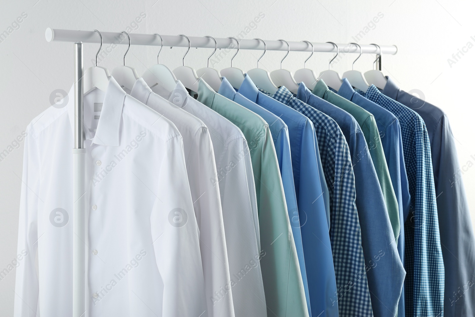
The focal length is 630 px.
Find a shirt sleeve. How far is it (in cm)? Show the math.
Pixel: (382, 173)
Edge pixels: (368, 118), (396, 242)
Apparent size = sqrt((396 - 368)^2 + (242 - 118)^2) = 127 px
Physical size ≈ 31.5 cm
Distance from the camera = focal length * physical size / apparent size = 630 * 31.5 / 127 = 156.3 cm
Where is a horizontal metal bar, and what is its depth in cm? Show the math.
Pixel: (206, 42)
Edge pixels: (45, 34), (396, 51)
Apparent size = sqrt((396 - 45)^2 + (51 - 34)^2) = 351 px
Physical size ≈ 89.3 cm
Distance from the camera = focal length * physical size / apparent size = 630 * 89.3 / 351 = 160.3 cm
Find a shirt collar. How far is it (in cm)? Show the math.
Pixel: (105, 116)
Edge pixels: (98, 144), (113, 77)
Apparent size = sqrt((113 - 98)^2 + (144 - 77)^2) = 69 px
Physical size ≈ 15.4 cm
Distance from the camera = focal length * physical size / apparent size = 630 * 15.4 / 69 = 140.6 cm
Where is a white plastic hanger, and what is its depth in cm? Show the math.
Pixel: (160, 76)
Edge pixels: (154, 33), (162, 95)
Apparent size = sqrt((162 - 154)^2 + (95 - 33)^2) = 63 px
Physical size ≈ 15.8 cm
Distance from the camera = focal length * physical size / apparent size = 630 * 15.8 / 63 = 158.0 cm
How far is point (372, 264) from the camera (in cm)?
152.8
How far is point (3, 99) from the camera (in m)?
1.964
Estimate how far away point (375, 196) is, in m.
1.509
